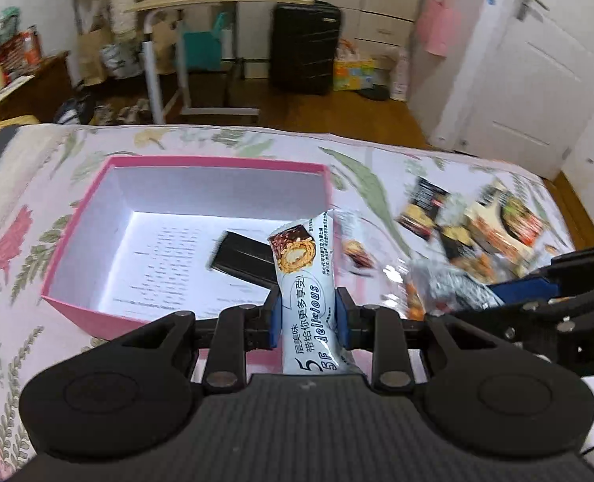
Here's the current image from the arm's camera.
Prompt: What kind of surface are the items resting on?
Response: They are resting on a pale cloth printed with leaves and flowers.

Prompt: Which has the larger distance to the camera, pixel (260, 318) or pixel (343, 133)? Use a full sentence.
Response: Given pixel (260, 318) and pixel (343, 133), the farther one from the lens is pixel (343, 133).

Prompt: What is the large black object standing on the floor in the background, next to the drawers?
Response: A black suitcase

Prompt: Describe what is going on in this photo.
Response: A black gripper is holding up a packaged snack in front of an open box with a pink rim. More packaged items are piled to the right on a plant-patterned cloth. Behind them is a room with a wooden floor, a black suitcase, some drawers and a white door.

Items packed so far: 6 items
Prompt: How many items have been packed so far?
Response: So far, 6 items have been packed.

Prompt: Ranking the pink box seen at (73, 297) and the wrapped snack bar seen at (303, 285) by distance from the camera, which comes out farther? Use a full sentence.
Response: As for the pink box seen at (73, 297) and the wrapped snack bar seen at (303, 285), the farther away is the pink box.

